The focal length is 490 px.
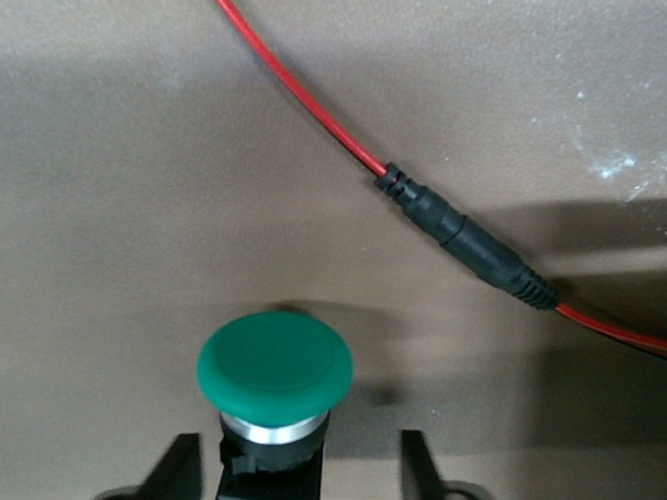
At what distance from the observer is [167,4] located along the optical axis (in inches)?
4.43

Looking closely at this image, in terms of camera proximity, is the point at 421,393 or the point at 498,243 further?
the point at 421,393

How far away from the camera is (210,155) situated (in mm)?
126

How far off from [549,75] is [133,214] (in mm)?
112

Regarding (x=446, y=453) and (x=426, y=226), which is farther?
(x=446, y=453)

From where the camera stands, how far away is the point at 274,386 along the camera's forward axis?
11.3 cm

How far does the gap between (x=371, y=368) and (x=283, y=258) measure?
0.045 meters

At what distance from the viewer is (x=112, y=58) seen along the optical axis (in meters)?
0.117

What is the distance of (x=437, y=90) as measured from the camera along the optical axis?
118 mm

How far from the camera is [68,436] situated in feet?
0.543

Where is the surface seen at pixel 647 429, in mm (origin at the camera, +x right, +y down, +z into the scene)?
(101, 58, 153)

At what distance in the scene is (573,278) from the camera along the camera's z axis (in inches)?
5.33

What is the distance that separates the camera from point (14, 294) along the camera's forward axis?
14.4 centimetres

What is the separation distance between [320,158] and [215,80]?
31mm

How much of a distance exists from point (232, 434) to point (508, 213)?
92 mm

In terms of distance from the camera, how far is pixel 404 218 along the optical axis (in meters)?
0.131

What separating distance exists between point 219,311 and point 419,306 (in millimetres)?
59

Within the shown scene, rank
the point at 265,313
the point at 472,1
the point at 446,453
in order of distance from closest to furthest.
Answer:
the point at 472,1 < the point at 265,313 < the point at 446,453

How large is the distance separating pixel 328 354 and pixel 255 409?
0.023 meters

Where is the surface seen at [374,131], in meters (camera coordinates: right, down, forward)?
(0.010, -0.029, 0.122)

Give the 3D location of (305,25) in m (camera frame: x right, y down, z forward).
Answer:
(-0.006, -0.052, 0.114)

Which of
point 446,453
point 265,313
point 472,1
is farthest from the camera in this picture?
point 446,453

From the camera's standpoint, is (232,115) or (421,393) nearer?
(232,115)
